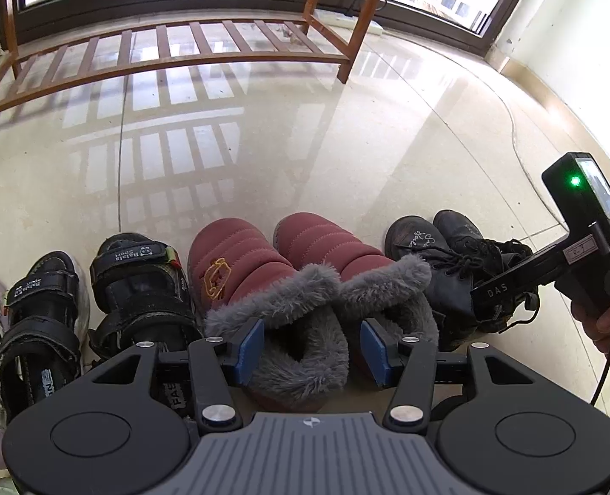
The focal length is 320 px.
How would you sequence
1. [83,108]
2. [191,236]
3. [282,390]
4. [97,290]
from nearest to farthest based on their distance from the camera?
[282,390]
[97,290]
[191,236]
[83,108]

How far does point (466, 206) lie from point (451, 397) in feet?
0.988

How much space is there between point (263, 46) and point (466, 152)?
44.7 centimetres

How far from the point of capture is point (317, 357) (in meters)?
0.193

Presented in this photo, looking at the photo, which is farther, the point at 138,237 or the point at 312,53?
the point at 312,53

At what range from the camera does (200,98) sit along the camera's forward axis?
0.442m

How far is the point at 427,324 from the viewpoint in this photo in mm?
228

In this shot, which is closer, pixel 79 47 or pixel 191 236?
pixel 191 236

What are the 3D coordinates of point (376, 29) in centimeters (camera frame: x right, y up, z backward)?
(21.8, 68.6, -81.9)

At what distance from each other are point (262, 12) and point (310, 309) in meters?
0.888

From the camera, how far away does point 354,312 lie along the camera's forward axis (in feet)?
0.703

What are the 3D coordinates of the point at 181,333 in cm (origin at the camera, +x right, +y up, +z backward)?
(-8.1, -5.6, -19.3)

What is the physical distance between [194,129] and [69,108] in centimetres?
23.7

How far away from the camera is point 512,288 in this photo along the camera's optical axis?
0.707 ft

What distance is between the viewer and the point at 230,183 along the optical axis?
0.365 meters

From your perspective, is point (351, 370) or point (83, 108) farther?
point (83, 108)

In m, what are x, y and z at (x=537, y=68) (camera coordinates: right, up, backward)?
(1.095, 0.856, -1.034)

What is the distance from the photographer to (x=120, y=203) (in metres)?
0.313

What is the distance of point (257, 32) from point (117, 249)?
555 millimetres

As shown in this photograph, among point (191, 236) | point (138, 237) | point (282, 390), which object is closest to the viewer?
point (282, 390)

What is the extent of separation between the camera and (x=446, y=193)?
46.0 centimetres

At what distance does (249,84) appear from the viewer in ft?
1.612

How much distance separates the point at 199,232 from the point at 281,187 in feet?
0.420
